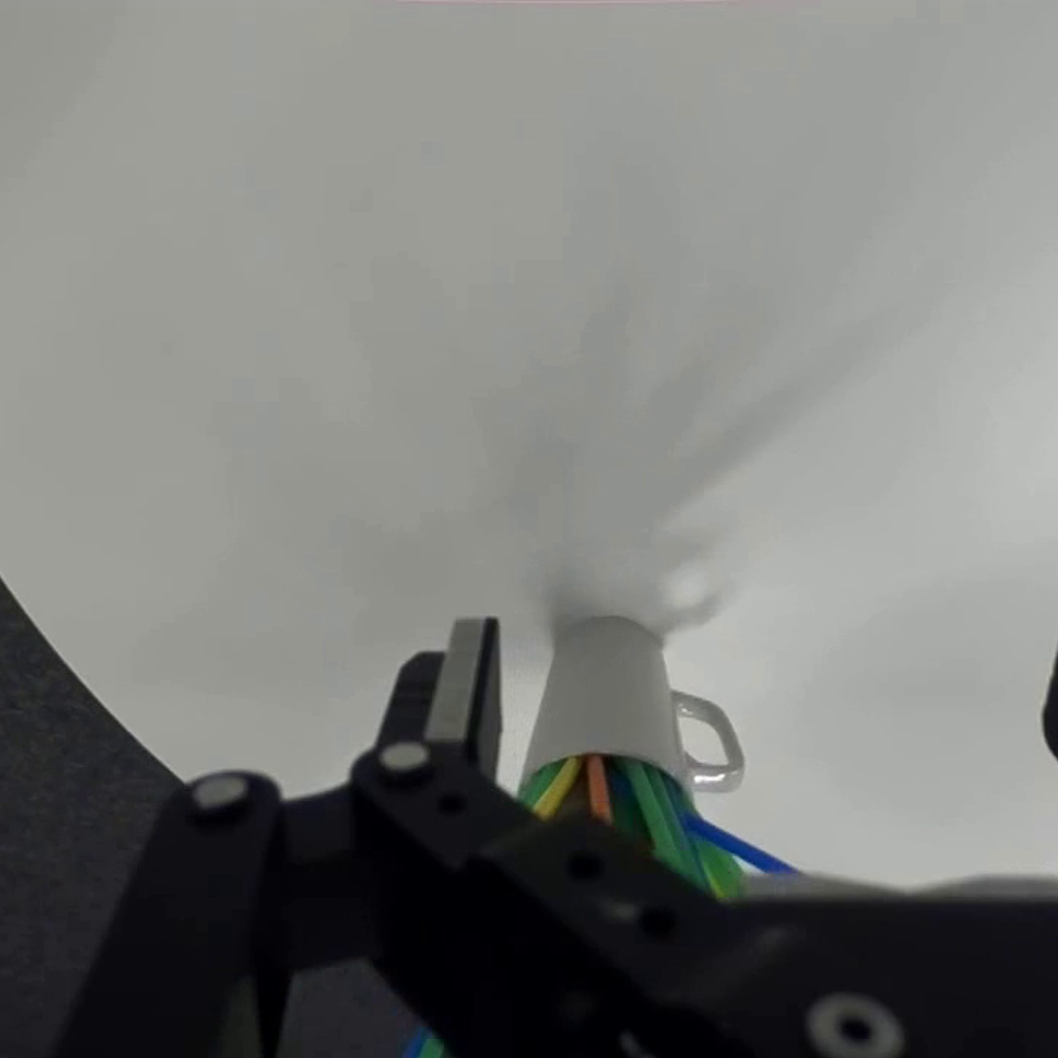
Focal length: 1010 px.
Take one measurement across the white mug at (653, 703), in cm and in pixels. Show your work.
Real size ~ 9.8 cm
Endpoints: (543, 693), (721, 710)
Size in the image = sqrt((721 - 543)**2 + (710 - 693)**2) = 179 px
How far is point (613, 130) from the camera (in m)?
0.405
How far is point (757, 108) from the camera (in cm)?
39.7
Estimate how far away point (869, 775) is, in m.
0.639
